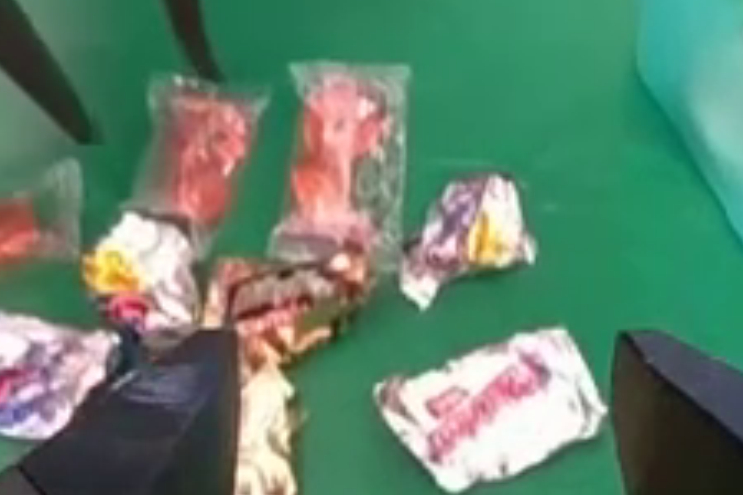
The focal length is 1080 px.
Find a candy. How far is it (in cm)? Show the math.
Pixel: (483, 414)
Edges: (405, 443), (589, 380)
Size in pixels = √((589 - 405)² + (443 - 380)²) = 194 px
Actual size ≈ 5.0 cm
Distance from the camera = focal length · actual size / size in pixels = 1080 · 5.0 / 194 = 27.8 cm
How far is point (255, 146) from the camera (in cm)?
33.2
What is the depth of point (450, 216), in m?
0.308
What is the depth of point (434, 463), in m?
0.265
